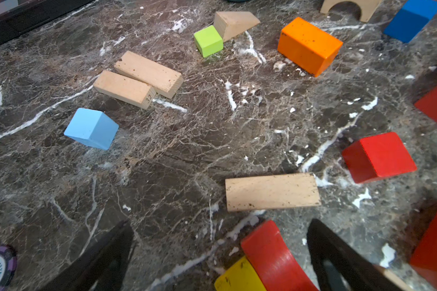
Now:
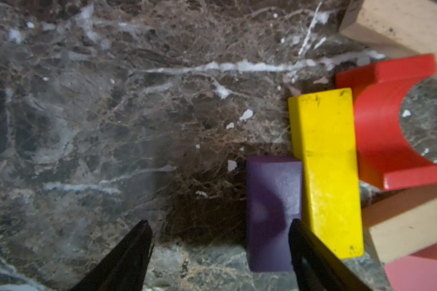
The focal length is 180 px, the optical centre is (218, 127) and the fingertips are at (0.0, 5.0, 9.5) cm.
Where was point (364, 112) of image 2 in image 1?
[267, 269]
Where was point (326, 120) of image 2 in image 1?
out of view
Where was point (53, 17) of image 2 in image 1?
out of view
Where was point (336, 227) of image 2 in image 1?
out of view
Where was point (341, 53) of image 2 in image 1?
[237, 223]
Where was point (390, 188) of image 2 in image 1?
out of view
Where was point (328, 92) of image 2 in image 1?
[233, 267]
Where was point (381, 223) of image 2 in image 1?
out of view
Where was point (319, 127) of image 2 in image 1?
out of view
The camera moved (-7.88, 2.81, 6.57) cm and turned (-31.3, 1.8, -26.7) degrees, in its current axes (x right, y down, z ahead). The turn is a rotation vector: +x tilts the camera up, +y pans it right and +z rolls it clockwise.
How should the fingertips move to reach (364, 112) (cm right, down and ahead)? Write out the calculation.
In image 1: (267, 269)
Lens distortion: small
Corrected for the turn = (267, 269) rotated by (31.3, -1.8, 26.7) degrees = (217, 155)
Disparity in x = 217 - 364 = -147 px
Pixels from centre = 217 - 218 = -1 px
Depth = (focal length · move right - pixels from centre · move ahead) / disparity = (180 · (-7.88) - (-1) · 6.57) / (-147) = (-1418.4 - (-6.57)) / (-147) = -1411.83 / (-147) = 9.6 cm
Right of the camera = (x - centre x) · depth / focal length = (364 - 218) · 9.6 / 180 = 7.8 cm
Down from the camera = (y - centre y) · depth / focal length = (112 - 127) · 9.6 / 180 = -0.8 cm
Offset = (right, down, depth) - fingertips = (7.8, -0.8, 9.6) - (0.0, 5.0, 9.5) = (7.8, -5.8, 0.1) cm
If I closed now, would that point be between the fingertips? no
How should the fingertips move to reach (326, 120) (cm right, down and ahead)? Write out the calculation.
In image 1: out of view, so can't triangulate
Depth ≈ 9.6 cm
Right of the camera = (x - centre x) · depth / focal length = (326 - 218) · 9.6 / 180 = 5.8 cm
Down from the camera = (y - centre y) · depth / focal length = (120 - 127) · 9.6 / 180 = -0.4 cm
Offset = (right, down, depth) - fingertips = (5.8, -0.4, 9.6) - (0.0, 5.0, 9.5) = (5.8, -5.4, 0.1) cm
If I closed now, would that point be between the fingertips? no
